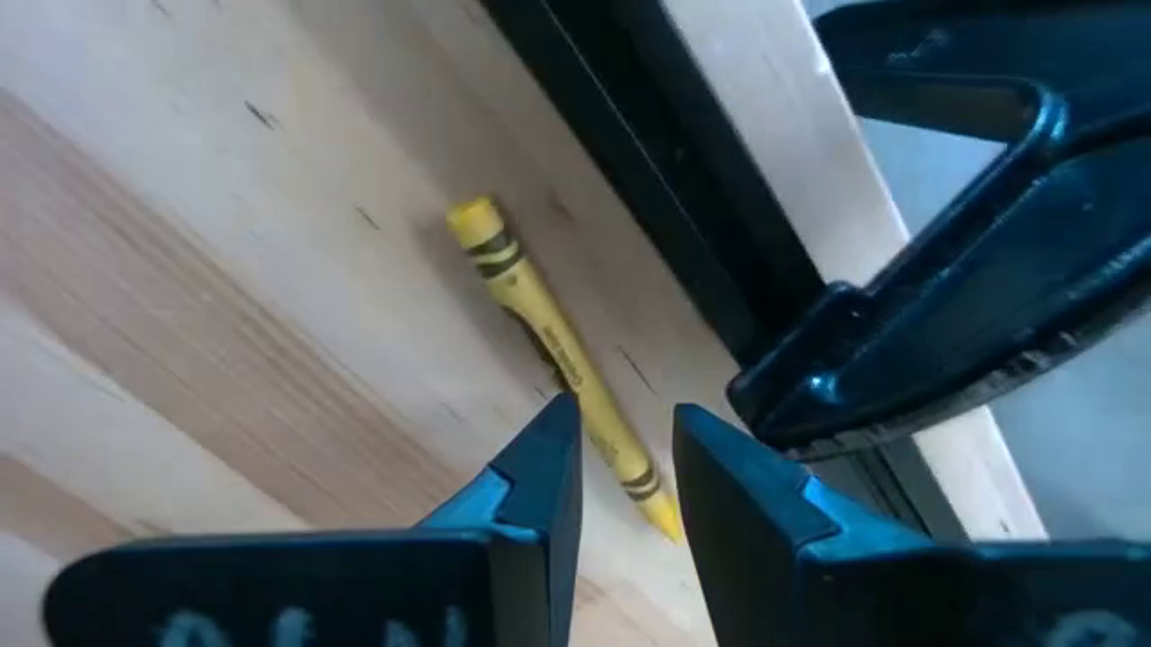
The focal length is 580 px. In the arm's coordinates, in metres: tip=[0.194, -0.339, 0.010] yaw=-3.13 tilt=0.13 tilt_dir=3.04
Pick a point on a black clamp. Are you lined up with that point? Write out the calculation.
Black clamp: at (936, 342)
Spot straight below the gripper: (626, 383)
Gap right in the picture ≈ 0.039 m
Gap up in the picture ≈ 0.024 m
Picture right, in the arm's axes = (cos(yaw), sin(yaw)) = (cos(-3.13), sin(-3.13)) = (-1.000, -0.012)
Picture up, in the arm's axes = (-sin(yaw), cos(yaw)) = (0.012, -1.000)
Move = gap right × picture right + gap up × picture up = 0.039 × (-1.000, -0.012) + 0.024 × (0.012, -1.000) = (-0.039, -0.024) m
New position = tip + move = (0.194, -0.339) + (-0.039, -0.024) = (0.155, -0.363) m
Distance to move = √((-0.039)² + (-0.024)²) = 0.046 m
Lined up (within 0.02 m)? 0.046 ≥ 0.02, so no
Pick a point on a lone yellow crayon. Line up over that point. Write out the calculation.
Lone yellow crayon: at (542, 342)
Spot straight below the gripper: (626, 383)
Gap right in the picture ≈ -0.018 m
Gap up in the picture ≈ 0.012 m
Picture right, in the arm's axes = (cos(yaw), sin(yaw)) = (cos(-3.13), sin(-3.13)) = (-1.000, -0.012)
Picture up, in the arm's axes = (-sin(yaw), cos(yaw)) = (0.012, -1.000)
Move = gap right × picture right + gap up × picture up = -0.018 × (-1.000, -0.012) + 0.012 × (0.012, -1.000) = (0.018, -0.012) m
New position = tip + move = (0.194, -0.339) + (0.018, -0.012) = (0.212, -0.351) m
Distance to move = √(0.018² + (-0.012)²) = 0.022 m
Lined up to begin with (within 0.02 m)? 0.022 ≥ 0.02, so no
